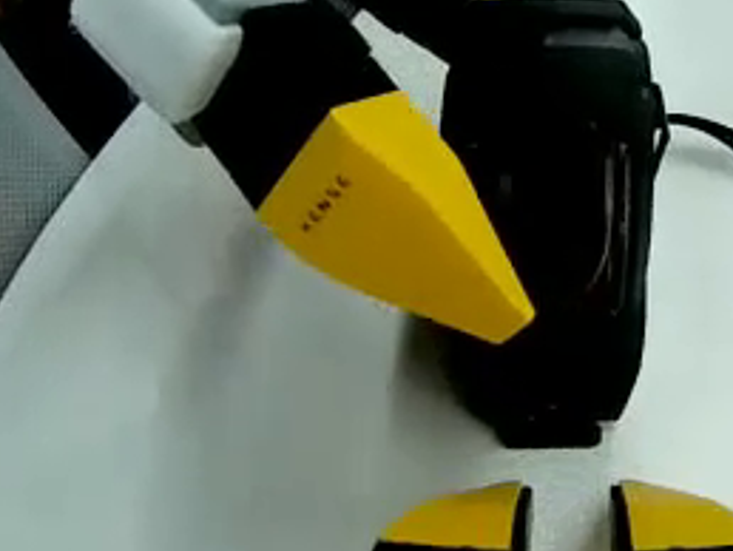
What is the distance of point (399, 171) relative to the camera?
0.097 meters

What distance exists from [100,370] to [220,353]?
0.048 meters

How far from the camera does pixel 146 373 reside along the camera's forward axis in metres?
0.188

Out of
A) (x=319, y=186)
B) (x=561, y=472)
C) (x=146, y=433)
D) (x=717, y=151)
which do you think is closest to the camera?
(x=319, y=186)

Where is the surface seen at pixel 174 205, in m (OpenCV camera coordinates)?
(-0.084, -0.026, 0.248)

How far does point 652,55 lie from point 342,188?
0.226 meters

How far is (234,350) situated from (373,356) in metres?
0.046

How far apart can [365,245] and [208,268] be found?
0.412ft

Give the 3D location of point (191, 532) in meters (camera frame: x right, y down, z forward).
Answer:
(-0.051, 0.067, 0.147)

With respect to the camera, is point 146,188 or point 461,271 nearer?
point 461,271

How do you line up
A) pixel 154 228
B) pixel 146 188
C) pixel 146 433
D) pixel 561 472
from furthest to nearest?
pixel 146 188 → pixel 154 228 → pixel 146 433 → pixel 561 472

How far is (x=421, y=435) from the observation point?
5.93 inches

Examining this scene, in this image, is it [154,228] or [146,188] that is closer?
[154,228]

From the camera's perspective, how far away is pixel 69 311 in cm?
21.8

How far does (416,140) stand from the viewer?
4.09 inches

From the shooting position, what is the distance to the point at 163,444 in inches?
6.59

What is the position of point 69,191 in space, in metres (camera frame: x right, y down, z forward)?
(-0.166, -0.038, 0.297)

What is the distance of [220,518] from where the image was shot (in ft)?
0.485

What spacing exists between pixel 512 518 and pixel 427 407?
6.2 cm

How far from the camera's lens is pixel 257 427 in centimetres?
16.5

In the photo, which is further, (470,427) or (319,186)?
(470,427)

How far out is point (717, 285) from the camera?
0.156 meters
